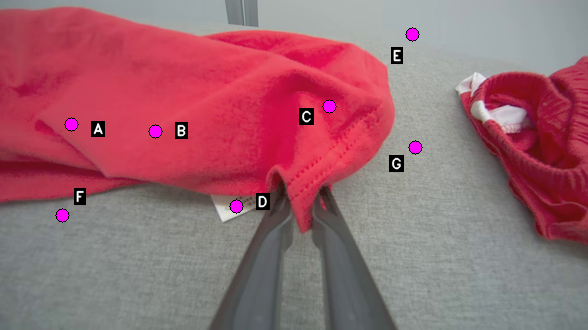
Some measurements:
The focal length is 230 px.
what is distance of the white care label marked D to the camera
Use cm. 11.7
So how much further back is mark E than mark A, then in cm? 40.8
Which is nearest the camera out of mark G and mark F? mark F
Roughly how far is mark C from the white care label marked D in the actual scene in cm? 6.8
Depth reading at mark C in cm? 10.8
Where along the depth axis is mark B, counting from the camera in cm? 10.7
